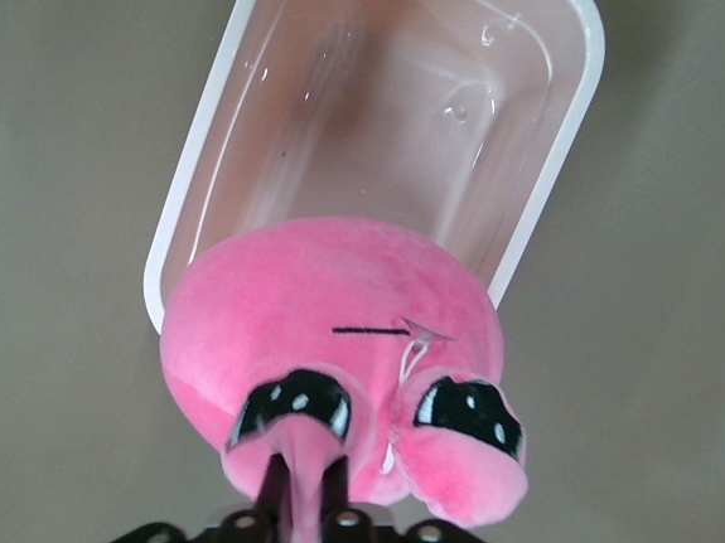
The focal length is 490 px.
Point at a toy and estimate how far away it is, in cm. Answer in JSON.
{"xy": [325, 339], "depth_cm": 19.3}
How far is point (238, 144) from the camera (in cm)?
39.5
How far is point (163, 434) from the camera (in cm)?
50.8
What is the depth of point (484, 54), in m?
0.43
